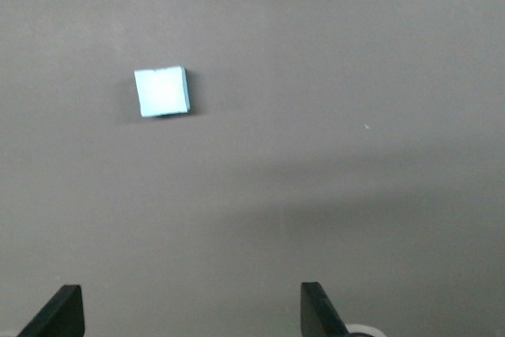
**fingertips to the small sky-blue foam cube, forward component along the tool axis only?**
13 inches

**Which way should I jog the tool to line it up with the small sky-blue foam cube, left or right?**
left

